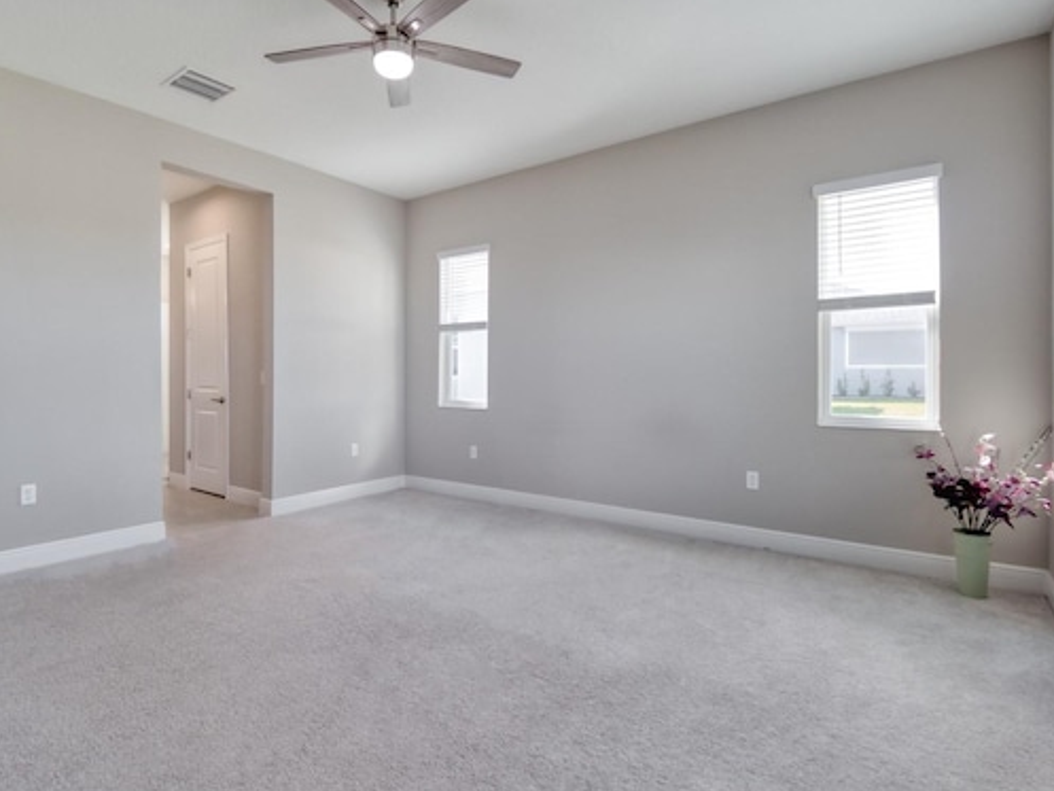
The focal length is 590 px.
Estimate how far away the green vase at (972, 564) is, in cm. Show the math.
Opposite edges: (972, 530), (972, 598)
True size ~ 35.1 cm
Apparent size = 598 - 530 = 68 px
Depth = focal length * true size / apparent size = 590 * 35.1 / 68 = 304.5 cm
